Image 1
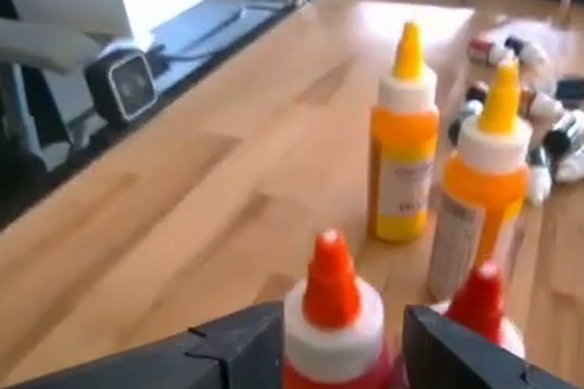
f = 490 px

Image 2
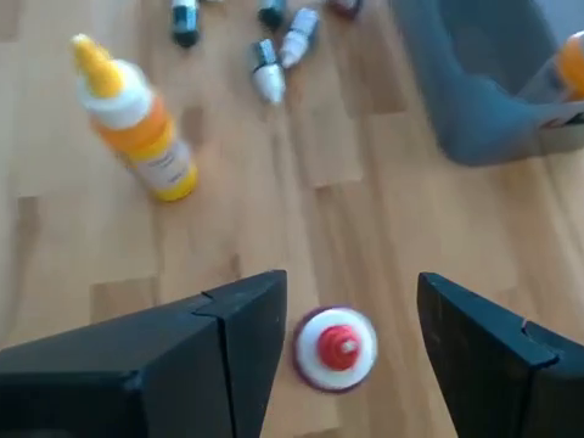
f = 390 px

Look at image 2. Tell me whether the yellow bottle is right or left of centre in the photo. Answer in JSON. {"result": "left"}
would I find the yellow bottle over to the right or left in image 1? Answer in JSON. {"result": "right"}
